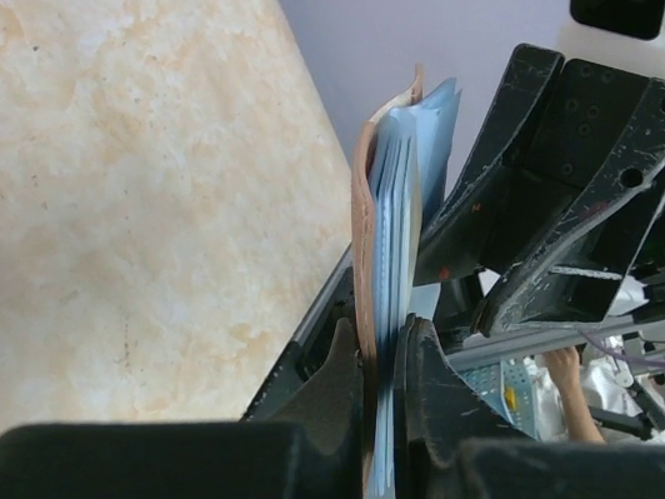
Q1. Is the spot at pixel x=186, y=497 nearer the camera than the spot at pixel x=251, y=35, or is it the reverse? Tell me briefly.
A1. That's the spot at pixel x=186, y=497.

Q2. What's farther from the viewpoint: the spot at pixel x=298, y=165 or the spot at pixel x=476, y=420? Tell me briefly.
A2. The spot at pixel x=298, y=165 is the farther one.

Q3. What distance is the spot at pixel x=210, y=325 from the camera at? I need it in m. Tell me briefly.
A3. I'd estimate 0.388 meters.

